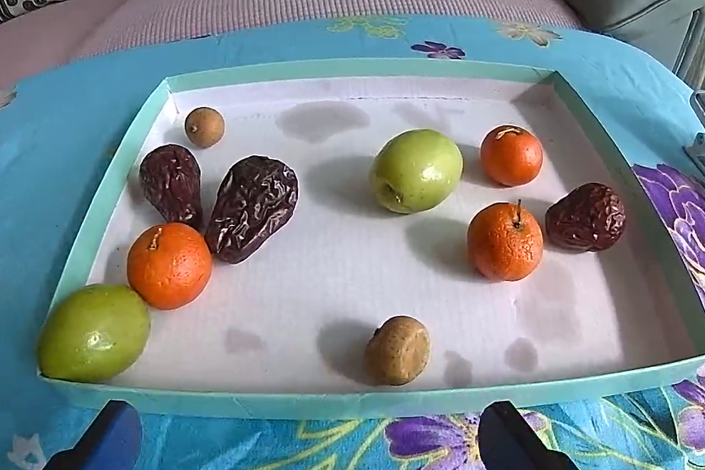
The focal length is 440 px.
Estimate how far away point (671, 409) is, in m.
0.138
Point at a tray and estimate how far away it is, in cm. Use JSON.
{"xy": [271, 342], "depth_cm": 17.8}
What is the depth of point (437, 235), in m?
0.204
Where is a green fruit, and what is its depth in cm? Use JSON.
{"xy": [96, 333], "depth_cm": 14.9}
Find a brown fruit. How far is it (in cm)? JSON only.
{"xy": [587, 220], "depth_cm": 17.3}
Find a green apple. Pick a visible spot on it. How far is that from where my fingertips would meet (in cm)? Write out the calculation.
Where the fingertips would meet: at (309, 405), depth ≈ 12.9 cm
Green apple: at (417, 168), depth ≈ 18.6 cm
Ahead = object depth - fingertip depth = 18.6 - 12.9 = 5.7 cm
Right of the fingertips ≈ 4.8 cm
Down from the fingertips ≈ -8.8 cm
Distance = sqrt(ahead^2 + right^2 + down^2) = sqrt(5.7^2 + 4.8^2 + (-8.8)^2) = 11.5 cm
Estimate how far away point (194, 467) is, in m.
0.149
